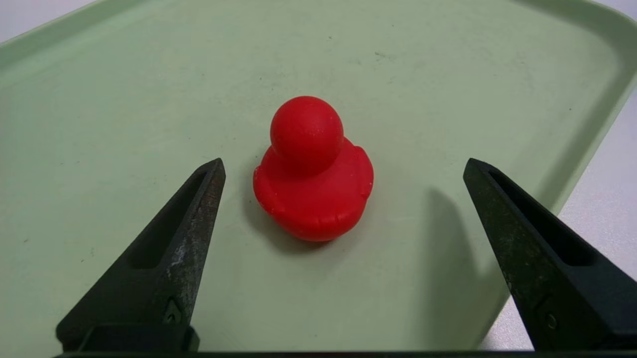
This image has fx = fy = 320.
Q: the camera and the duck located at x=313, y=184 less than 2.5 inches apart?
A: no
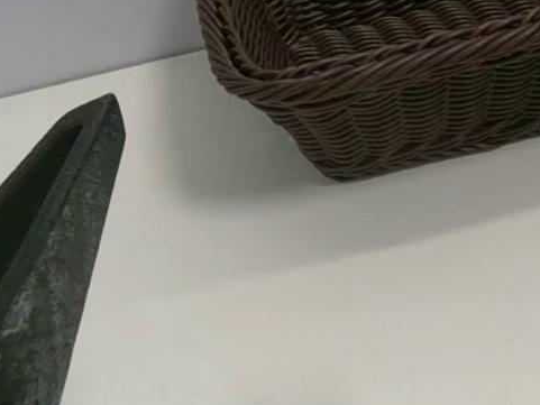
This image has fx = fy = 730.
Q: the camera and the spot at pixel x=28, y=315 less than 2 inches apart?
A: no
